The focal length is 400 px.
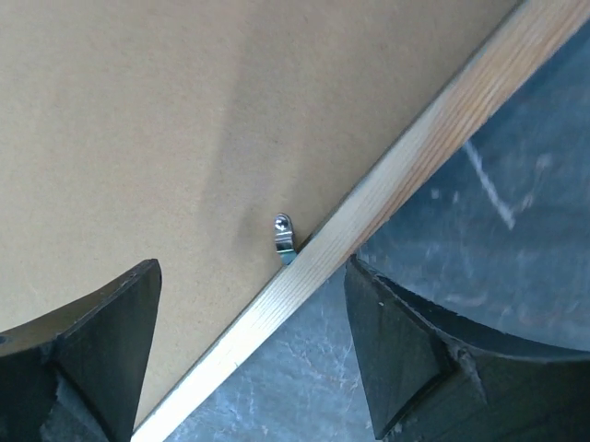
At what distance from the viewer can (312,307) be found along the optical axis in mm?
180

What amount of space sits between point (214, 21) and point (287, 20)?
0.031 metres

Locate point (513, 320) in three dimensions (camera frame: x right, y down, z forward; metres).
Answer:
(0.081, 0.037, 0.156)

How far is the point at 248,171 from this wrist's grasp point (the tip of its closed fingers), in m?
0.044

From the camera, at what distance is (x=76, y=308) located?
0.091 m

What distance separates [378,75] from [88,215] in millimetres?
160

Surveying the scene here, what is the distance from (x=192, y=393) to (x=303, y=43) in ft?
0.590

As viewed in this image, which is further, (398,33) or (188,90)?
(188,90)

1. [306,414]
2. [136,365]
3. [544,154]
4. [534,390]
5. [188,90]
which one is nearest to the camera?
[534,390]

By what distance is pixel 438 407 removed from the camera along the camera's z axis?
7.6cm

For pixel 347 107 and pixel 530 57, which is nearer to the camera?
pixel 530 57

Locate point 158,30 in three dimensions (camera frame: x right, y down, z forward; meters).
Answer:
(-0.059, -0.082, 0.166)

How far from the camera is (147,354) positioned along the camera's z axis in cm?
12.5

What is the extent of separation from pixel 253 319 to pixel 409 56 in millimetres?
126

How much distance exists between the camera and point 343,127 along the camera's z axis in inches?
6.19

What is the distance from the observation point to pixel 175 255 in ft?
0.630

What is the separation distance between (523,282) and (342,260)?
0.212 feet

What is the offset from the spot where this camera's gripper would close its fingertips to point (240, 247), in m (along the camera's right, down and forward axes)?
(-0.009, -0.005, 0.032)

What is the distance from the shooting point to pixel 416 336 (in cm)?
8.6

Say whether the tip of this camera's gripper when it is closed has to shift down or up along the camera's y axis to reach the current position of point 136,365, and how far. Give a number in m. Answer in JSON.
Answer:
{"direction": "down", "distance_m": 0.026}

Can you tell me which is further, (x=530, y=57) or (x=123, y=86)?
(x=123, y=86)

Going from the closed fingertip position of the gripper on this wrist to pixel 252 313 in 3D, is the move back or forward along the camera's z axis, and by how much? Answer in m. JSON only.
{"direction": "forward", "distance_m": 0.036}

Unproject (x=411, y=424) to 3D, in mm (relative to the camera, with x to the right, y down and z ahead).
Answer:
(25, 44, 89)

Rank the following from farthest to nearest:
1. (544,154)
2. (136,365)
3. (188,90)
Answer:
(188,90) > (544,154) > (136,365)

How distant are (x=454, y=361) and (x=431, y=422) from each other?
0.057 feet

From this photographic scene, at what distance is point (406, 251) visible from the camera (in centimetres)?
16.1

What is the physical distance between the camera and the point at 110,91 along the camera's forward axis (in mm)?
181
